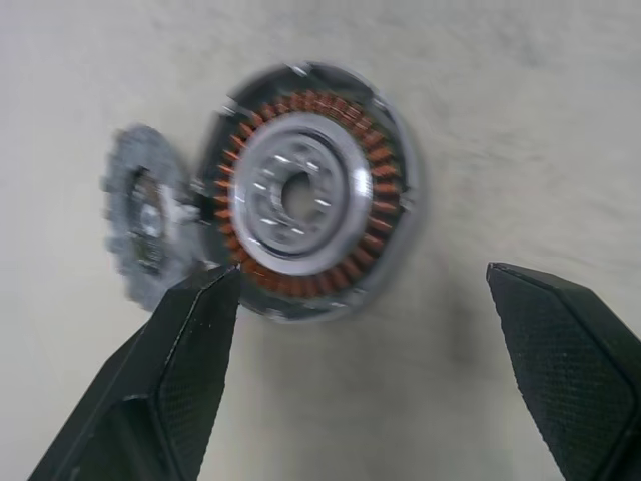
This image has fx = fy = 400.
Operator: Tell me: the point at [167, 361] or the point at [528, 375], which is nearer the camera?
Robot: It's the point at [167, 361].
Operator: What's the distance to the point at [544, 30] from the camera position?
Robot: The camera is 11.8 cm from the point at [544, 30].
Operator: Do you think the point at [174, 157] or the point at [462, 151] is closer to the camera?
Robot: The point at [462, 151] is closer to the camera.
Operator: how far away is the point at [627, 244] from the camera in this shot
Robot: Somewhere near 11.0 cm.
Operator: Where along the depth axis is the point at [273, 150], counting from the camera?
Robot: Depth: 14.0 cm.
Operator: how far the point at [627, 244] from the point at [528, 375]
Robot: Somewhere around 5.8 cm.
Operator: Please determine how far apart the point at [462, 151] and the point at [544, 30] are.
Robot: Just about 4.3 cm.
